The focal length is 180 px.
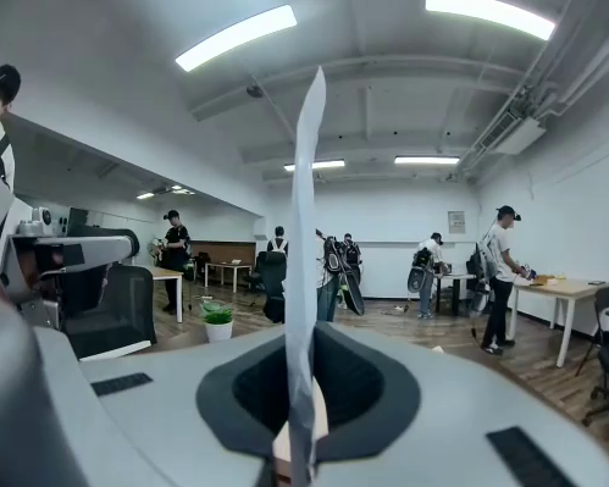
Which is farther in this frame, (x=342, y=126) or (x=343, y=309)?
(x=343, y=309)

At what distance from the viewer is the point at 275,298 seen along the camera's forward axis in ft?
6.34

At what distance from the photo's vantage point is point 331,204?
4.61 m

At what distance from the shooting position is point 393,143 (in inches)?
116.84

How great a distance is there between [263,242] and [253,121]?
314.1 centimetres

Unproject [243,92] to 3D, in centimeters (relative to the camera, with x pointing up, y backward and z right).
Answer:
(228.0, -224.5, -96.1)

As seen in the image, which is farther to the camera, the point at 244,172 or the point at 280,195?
the point at 280,195

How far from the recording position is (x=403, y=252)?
13.131 feet

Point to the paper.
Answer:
(310, 214)

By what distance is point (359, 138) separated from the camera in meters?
3.18

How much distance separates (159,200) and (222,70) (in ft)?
22.11

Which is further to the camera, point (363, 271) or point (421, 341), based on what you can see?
point (363, 271)

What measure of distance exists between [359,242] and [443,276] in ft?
6.66

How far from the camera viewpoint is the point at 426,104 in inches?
81.90

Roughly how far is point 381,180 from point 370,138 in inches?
53.01

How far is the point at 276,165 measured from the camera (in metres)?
4.37

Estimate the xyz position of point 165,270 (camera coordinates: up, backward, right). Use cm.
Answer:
(-45.0, -259.3, -223.1)

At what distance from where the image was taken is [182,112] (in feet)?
7.71
